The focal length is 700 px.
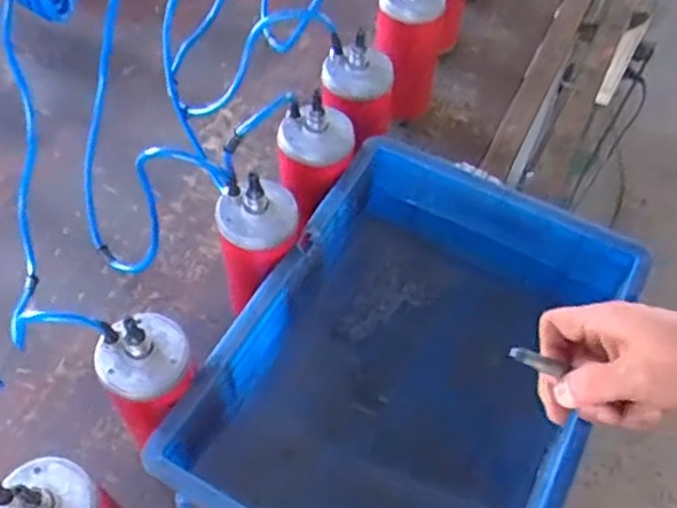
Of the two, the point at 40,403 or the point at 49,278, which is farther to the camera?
the point at 49,278

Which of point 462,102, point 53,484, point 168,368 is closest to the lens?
point 53,484

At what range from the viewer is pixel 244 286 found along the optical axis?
27.35 inches

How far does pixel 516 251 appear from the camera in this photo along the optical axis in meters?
0.735

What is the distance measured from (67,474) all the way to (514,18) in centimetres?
90.0

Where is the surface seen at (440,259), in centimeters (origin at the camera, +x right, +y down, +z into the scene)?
(11.0, 0.7, 76.5)

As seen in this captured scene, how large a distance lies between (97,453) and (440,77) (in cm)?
64.5

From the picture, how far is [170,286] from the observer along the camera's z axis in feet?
2.597

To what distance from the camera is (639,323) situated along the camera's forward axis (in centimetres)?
46.4

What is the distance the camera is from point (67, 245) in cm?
80.3

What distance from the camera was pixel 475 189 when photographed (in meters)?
0.697

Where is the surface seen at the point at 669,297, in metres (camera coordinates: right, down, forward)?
(0.766, 0.102, 1.656)

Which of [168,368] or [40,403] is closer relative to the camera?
[168,368]

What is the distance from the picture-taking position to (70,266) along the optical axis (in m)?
0.786

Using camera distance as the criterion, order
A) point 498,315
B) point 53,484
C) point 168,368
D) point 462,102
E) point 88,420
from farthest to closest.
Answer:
point 462,102, point 498,315, point 88,420, point 168,368, point 53,484

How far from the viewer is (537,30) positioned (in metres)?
1.092

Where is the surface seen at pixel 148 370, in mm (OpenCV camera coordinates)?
(-150, 92, 542)

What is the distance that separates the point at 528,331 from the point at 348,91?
0.320 meters

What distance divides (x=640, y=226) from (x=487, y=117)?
988 millimetres

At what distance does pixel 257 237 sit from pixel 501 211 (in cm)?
25.1

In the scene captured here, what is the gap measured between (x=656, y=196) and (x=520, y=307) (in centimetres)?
120.3

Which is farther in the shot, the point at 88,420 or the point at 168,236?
the point at 168,236

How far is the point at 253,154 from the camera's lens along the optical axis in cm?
89.1
